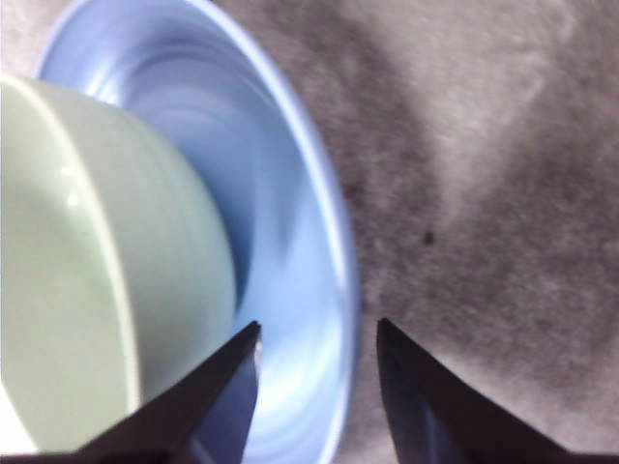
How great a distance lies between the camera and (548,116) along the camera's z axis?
96 mm

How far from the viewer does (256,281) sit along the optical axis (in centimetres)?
16.1

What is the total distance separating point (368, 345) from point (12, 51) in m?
0.280

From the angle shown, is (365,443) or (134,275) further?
(365,443)

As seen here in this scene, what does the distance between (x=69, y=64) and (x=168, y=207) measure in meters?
0.111

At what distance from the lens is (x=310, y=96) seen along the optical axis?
5.23 inches

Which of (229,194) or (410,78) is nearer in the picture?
(410,78)

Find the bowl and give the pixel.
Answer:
(98, 262)

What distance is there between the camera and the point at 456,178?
11.0cm

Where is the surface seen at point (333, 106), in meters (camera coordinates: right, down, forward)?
(0.005, -0.037, 0.128)

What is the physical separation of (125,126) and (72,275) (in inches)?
4.52

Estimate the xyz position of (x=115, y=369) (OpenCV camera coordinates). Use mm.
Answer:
(-85, 58, 184)

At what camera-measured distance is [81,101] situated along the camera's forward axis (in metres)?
0.116

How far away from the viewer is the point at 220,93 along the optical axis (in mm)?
152

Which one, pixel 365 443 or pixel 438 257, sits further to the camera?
pixel 365 443

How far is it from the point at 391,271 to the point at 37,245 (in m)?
0.162

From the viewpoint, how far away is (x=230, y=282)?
142mm

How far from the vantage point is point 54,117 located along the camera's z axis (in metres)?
0.105
